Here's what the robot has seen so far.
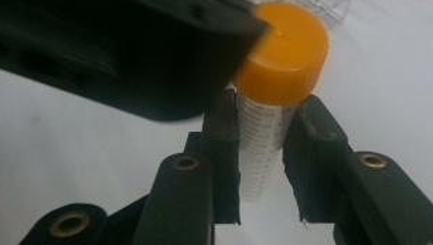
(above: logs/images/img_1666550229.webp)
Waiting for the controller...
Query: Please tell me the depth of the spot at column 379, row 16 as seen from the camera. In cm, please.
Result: 29.5 centimetres.
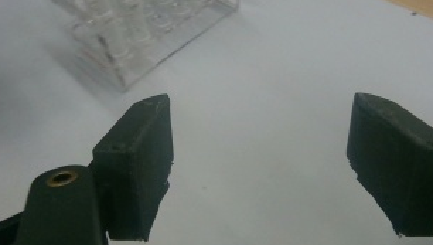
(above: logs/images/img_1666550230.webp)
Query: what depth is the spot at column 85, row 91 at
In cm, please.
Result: 27.9 centimetres.
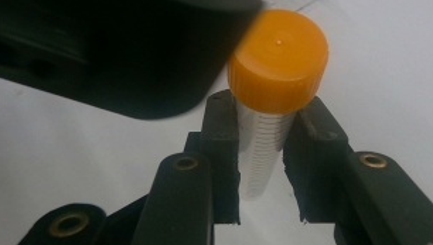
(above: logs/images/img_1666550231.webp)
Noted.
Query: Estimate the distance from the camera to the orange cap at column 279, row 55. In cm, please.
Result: 5.3 centimetres.
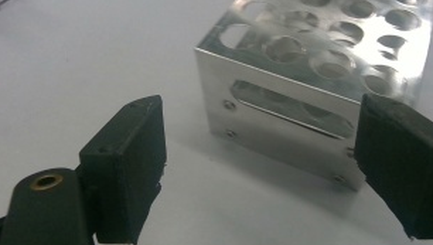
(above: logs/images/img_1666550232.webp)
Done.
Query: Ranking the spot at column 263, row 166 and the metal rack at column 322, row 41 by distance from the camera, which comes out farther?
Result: The spot at column 263, row 166.
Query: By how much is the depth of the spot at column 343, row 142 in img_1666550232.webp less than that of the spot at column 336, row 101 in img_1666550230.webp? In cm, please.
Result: 10.1 centimetres.
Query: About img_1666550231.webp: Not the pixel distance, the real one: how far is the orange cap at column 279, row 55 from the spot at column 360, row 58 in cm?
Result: 22.3 centimetres.
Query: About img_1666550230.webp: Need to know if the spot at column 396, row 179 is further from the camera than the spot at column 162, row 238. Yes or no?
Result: No.
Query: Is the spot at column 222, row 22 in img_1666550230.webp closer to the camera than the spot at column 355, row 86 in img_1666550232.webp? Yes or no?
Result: No.
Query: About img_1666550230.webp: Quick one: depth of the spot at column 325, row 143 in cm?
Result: 22.8 centimetres.
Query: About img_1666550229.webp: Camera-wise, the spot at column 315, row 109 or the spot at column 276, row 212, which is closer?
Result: The spot at column 315, row 109.
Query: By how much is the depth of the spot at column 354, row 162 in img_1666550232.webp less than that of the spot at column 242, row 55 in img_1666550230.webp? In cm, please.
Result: 13.3 centimetres.
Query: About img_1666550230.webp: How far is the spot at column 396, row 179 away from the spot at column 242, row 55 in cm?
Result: 22.8 centimetres.
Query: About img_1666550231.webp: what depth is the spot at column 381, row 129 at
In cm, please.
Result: 21.1 centimetres.
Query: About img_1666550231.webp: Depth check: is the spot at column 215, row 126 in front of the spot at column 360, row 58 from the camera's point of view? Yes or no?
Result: Yes.
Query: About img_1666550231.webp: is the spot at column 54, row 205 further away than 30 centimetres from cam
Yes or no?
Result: No.
